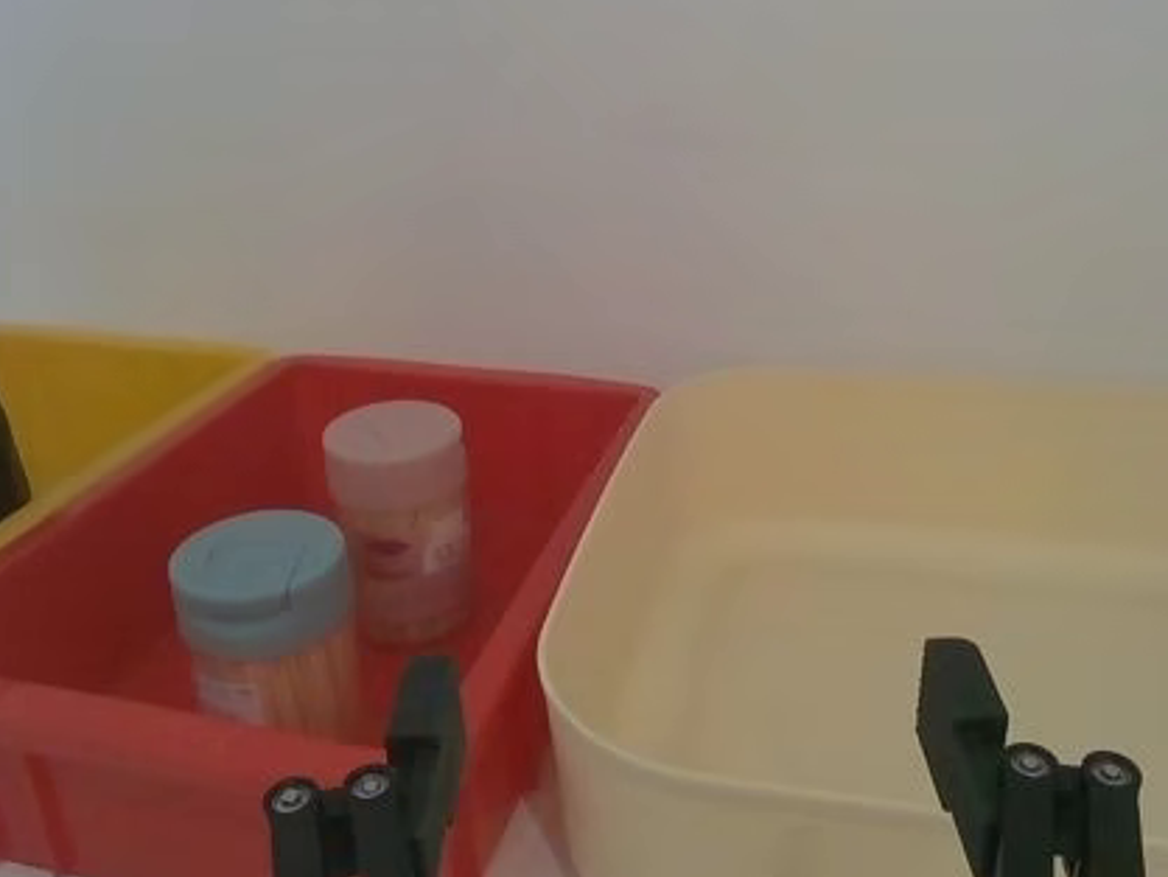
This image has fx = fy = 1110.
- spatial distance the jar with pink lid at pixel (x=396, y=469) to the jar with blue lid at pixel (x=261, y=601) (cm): 8.7
